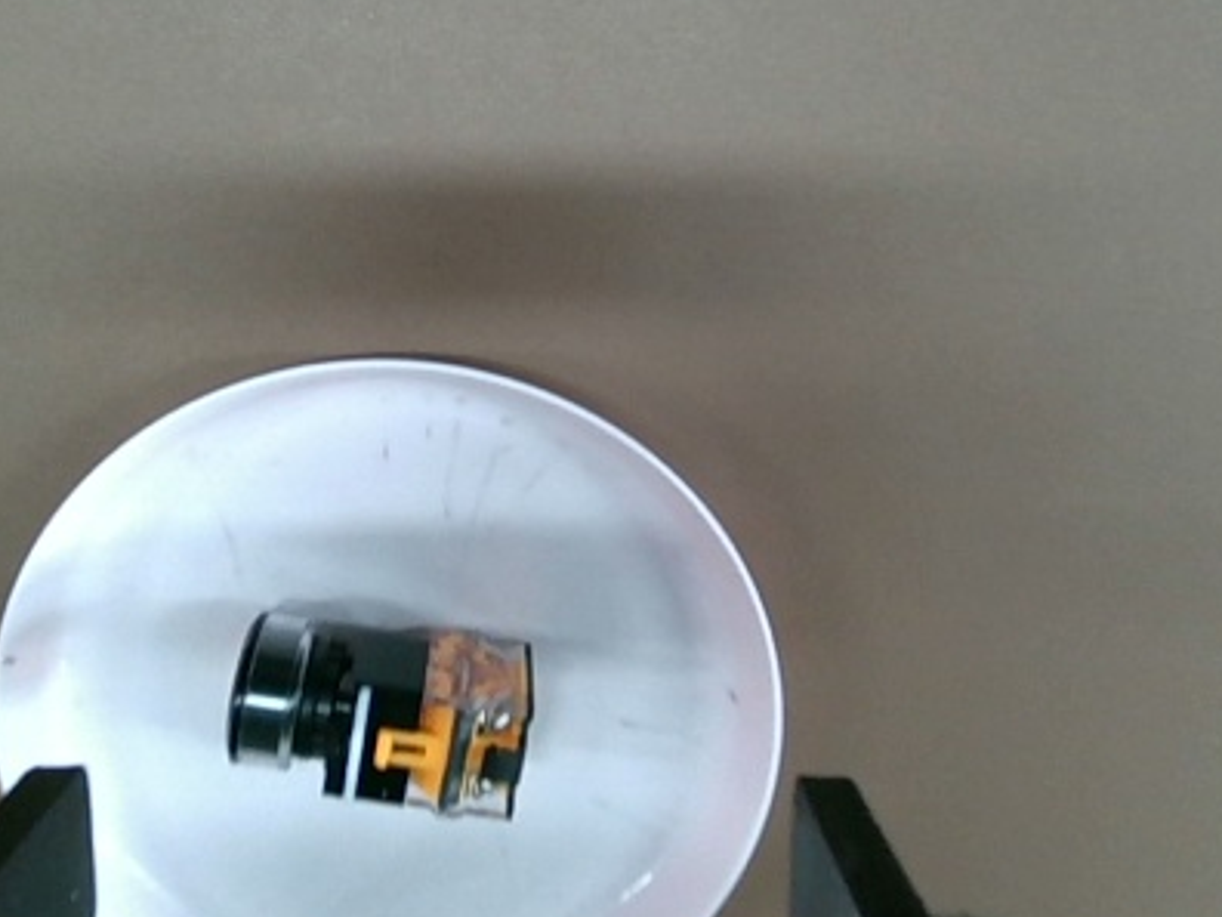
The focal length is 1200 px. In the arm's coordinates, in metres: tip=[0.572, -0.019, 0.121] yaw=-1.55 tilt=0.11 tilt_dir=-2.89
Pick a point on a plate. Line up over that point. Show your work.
Plate: pixel (362, 489)
Where the gripper would land: (469, 507)
Error right in the image: about -0.026 m
Error up in the image: about 0.006 m
Image right, in the arm's axes = (cos(yaw), sin(yaw)) = (cos(-1.55), sin(-1.55)) = (0.021, -1.000)
Image up, in the arm's axes = (-sin(yaw), cos(yaw)) = (1.000, 0.021)
Move = error right * image right + error up * image up = -0.026 * (0.021, -1.000) + 0.006 * (1.000, 0.021) = (0.005, 0.026) m
Target = tip + move = (0.572, -0.019) + (0.005, 0.026) = (0.577, 0.007) m
Distance to move = sqrt(0.005^2 + 0.026^2) = 0.026 m
Already lined up (within 0.02 m)? 0.026 >= 0.02, so no
